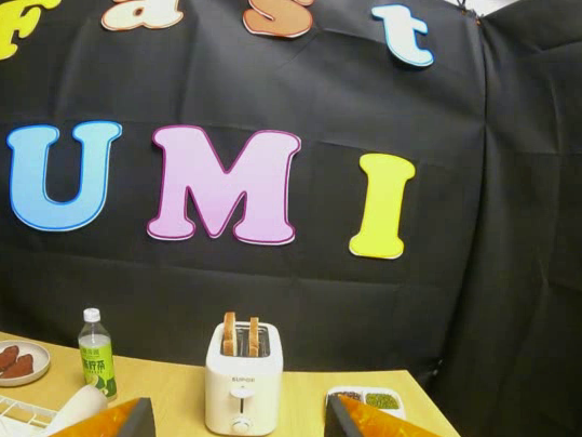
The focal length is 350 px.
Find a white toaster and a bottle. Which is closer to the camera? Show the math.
White toaster: at (240, 378), depth ≈ 50.0 cm
Bottle: at (95, 343), depth ≈ 56.9 cm
Comparison: 50.0 < 56.9
Closer: white toaster
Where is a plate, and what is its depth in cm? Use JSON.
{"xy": [28, 348], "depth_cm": 71.6}
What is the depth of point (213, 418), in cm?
52.6
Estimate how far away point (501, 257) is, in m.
0.837
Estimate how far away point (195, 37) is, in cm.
73.9
